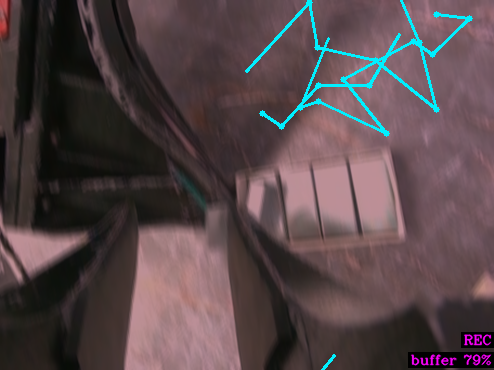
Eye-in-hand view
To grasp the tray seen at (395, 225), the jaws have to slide right.
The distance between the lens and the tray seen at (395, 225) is 6.3 in.
